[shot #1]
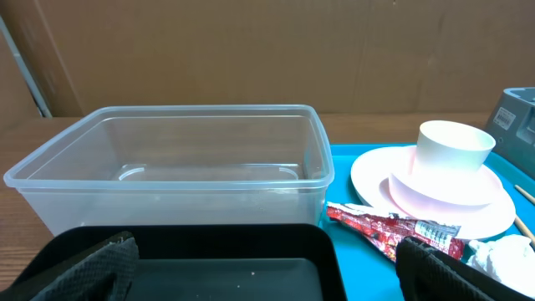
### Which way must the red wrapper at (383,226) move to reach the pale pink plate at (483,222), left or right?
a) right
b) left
a

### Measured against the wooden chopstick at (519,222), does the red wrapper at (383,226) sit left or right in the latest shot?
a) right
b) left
b

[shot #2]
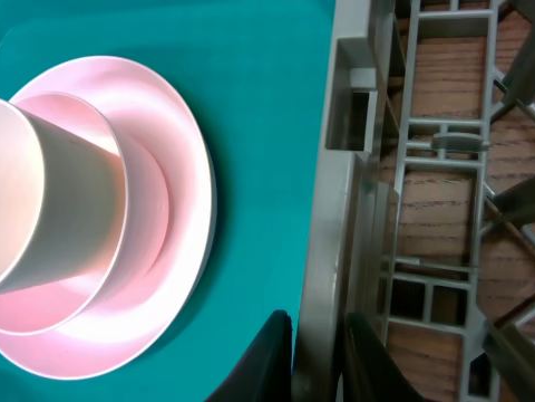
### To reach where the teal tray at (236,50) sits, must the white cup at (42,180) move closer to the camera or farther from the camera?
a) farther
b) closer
a

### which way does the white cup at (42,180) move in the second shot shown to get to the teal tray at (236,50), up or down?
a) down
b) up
b

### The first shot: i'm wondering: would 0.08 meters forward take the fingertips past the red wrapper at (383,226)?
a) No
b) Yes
a

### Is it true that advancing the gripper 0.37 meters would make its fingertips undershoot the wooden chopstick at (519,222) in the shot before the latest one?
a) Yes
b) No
b

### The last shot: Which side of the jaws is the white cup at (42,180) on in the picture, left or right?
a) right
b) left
b

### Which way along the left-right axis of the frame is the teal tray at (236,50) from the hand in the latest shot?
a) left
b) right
a

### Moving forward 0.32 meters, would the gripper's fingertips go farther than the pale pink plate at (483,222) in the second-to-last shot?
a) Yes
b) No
a

